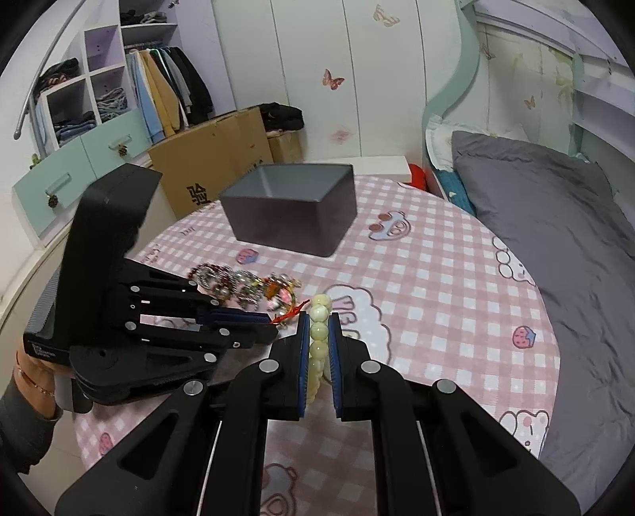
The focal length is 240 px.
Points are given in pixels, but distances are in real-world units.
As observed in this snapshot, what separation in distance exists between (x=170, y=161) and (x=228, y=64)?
82.8 centimetres

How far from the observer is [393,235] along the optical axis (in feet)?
0.88

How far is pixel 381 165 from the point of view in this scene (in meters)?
1.22

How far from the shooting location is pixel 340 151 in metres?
1.39

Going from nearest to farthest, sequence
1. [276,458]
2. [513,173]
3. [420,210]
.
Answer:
[276,458]
[420,210]
[513,173]

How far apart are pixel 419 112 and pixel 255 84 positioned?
971mm

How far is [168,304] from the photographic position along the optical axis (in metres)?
0.15

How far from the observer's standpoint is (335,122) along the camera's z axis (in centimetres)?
127.8

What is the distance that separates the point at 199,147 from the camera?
77.4 cm

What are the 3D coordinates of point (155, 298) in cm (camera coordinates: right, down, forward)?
(-11.2, 2.8, 14.3)

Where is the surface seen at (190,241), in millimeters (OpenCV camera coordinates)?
(-191, -27, 338)

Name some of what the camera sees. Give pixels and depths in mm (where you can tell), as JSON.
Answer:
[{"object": "grey bed", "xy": [555, 205]}, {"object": "cardboard box", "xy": [214, 159], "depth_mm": 804}, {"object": "open wardrobe", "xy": [130, 91]}]

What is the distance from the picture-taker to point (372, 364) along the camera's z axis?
0.08m

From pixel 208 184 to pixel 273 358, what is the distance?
3.157ft

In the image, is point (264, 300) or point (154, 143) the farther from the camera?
point (154, 143)

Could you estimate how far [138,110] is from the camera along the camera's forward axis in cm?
79.4

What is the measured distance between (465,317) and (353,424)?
0.404ft
